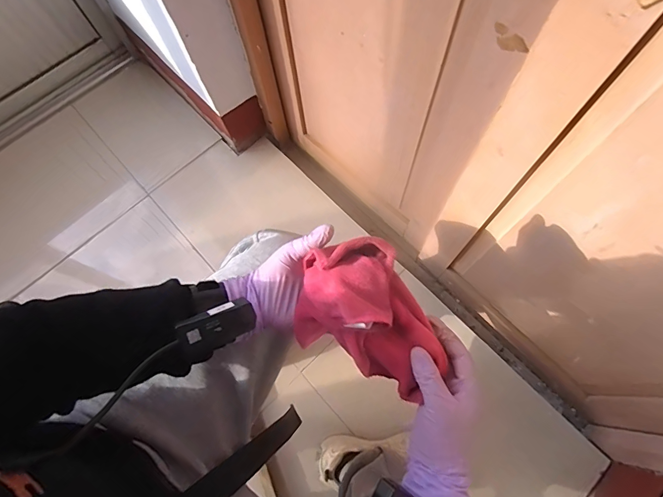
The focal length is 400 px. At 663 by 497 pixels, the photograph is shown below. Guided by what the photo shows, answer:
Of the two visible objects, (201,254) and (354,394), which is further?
(201,254)

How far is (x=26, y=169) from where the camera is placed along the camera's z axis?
1.261m

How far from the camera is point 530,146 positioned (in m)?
0.441

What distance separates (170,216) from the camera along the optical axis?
3.409ft

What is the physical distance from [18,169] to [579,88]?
1.519 m

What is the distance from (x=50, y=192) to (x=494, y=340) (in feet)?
4.797

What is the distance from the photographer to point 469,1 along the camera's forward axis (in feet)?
1.304

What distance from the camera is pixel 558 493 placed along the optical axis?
78.8cm

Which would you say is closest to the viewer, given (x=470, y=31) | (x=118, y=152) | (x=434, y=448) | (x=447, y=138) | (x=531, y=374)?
(x=434, y=448)

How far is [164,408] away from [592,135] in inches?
20.60

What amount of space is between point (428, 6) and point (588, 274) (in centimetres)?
41.6

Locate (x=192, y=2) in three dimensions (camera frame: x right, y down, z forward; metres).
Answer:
(-0.276, -0.491, 0.759)

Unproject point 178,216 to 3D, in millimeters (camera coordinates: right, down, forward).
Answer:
(-403, -86, 1039)

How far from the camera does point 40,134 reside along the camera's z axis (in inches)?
47.53

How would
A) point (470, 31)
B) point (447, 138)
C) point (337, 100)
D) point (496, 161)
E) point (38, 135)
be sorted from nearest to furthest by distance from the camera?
point (470, 31)
point (496, 161)
point (447, 138)
point (337, 100)
point (38, 135)

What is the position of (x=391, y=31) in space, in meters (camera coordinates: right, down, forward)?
(0.080, -0.291, 0.512)

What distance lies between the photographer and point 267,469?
0.826 m

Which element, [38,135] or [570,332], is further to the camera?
[38,135]

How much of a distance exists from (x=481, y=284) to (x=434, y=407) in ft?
1.670

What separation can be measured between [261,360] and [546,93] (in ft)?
1.386

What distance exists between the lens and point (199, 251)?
998 mm

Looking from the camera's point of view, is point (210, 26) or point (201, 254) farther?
point (201, 254)

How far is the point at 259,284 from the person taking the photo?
0.417 m
